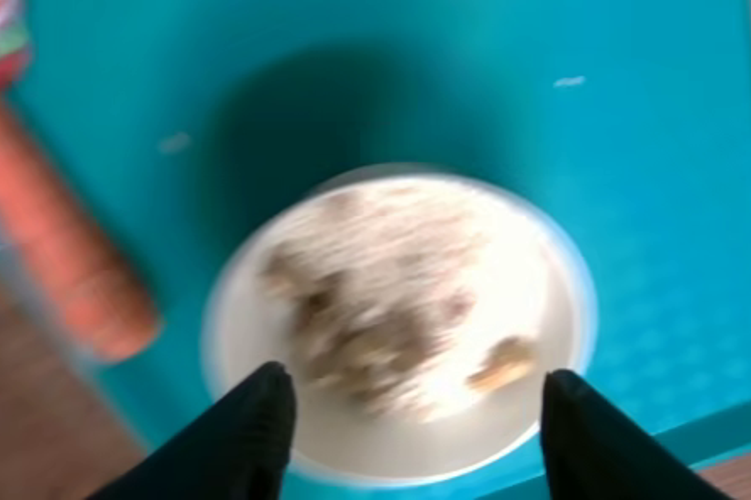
[request] Do you know how far the fingertips are from the teal tray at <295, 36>? I need it in inches. Tell me briefly.
[reply] 5.1 inches in a straight line.
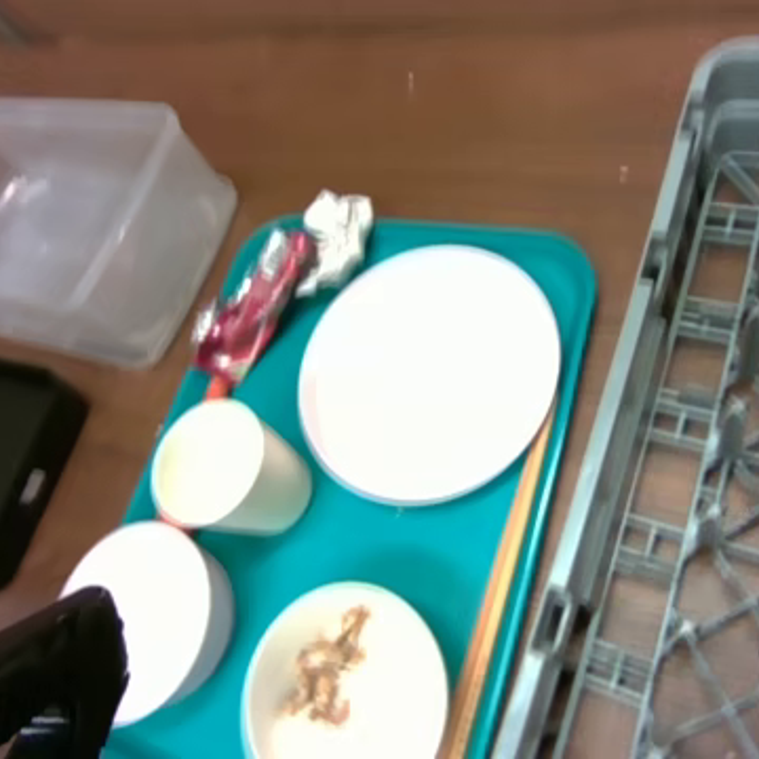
[request] Do you know how far the fingertips are from the plate at <431, 361>? I need it in inches. Tell me briefly.
[reply] 15.7 inches in a straight line.
